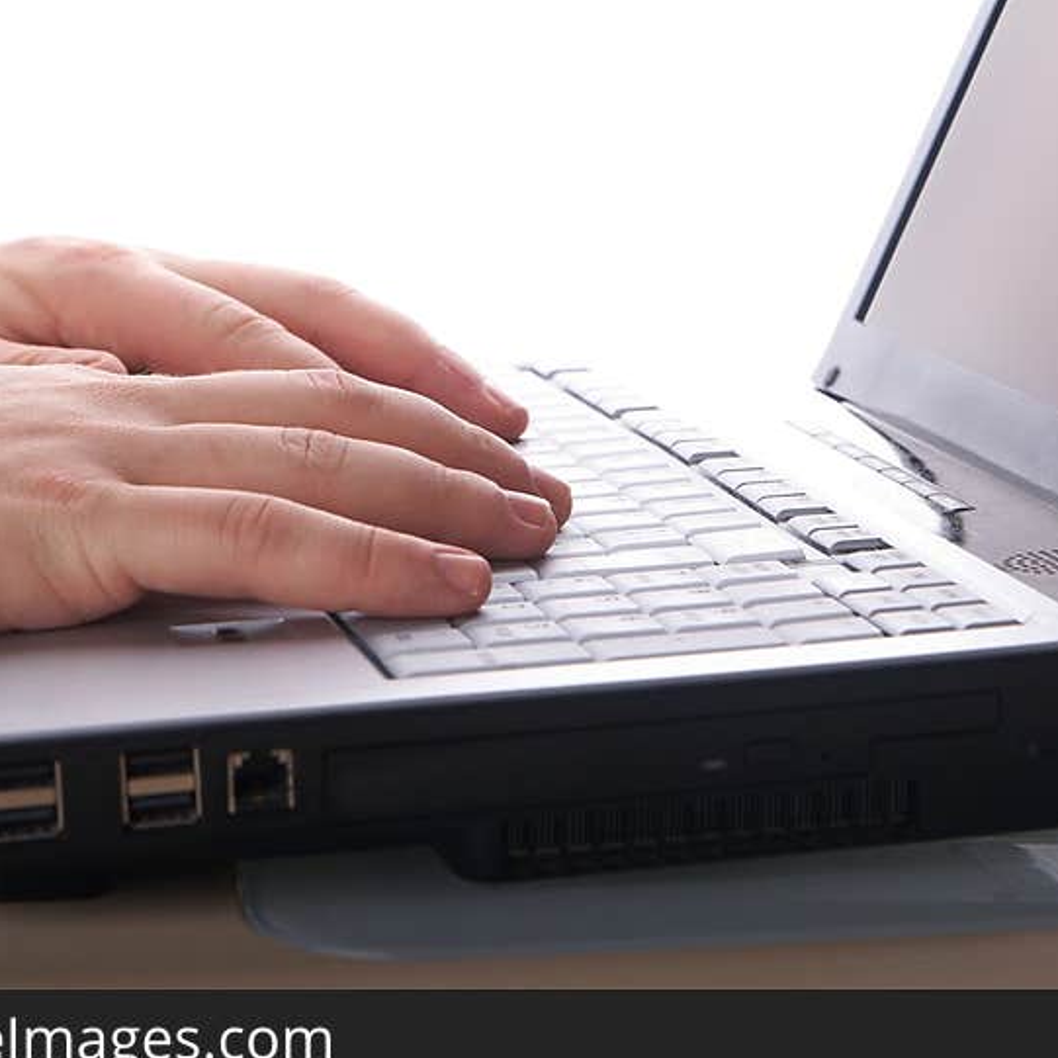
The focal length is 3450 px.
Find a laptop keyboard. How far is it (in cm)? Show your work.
Location: (673, 554)
Edges: (339, 618), (1013, 618)
Apparent span = 1013 - 339 = 674 px
Actual span: about 14.4 cm
Distance = focal length * actual span / apparent span = 3450 * 14.4 / 674 = 73.7 cm
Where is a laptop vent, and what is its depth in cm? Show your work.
Location: (706, 824)
Edges: (503, 847), (918, 804)
Apparent span = sqrt((918 - 503)^2 + (847 - 804)^2) = 417 px
Actual span: about 8.2 cm
Distance = focal length * actual span / apparent span = 3450 * 8.2 / 417 = 67.8 cm
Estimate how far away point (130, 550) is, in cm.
69.7
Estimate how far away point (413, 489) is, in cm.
73.9
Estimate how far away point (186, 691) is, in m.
0.649
